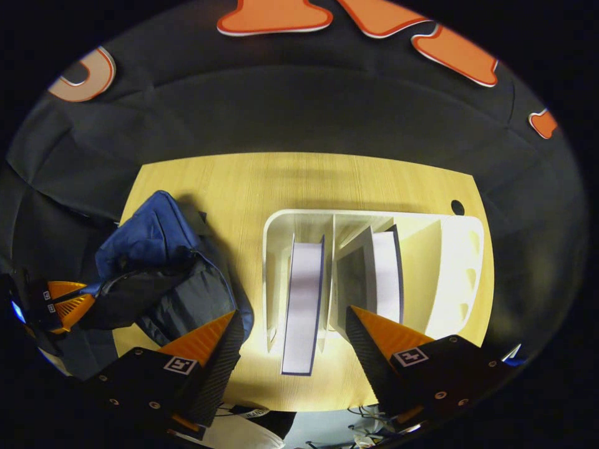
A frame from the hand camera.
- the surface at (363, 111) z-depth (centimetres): 28
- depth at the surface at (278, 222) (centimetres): 26
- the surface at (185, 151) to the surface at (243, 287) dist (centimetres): 42
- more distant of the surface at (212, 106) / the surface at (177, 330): surface at (177, 330)
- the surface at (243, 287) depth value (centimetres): 40
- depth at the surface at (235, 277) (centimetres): 40
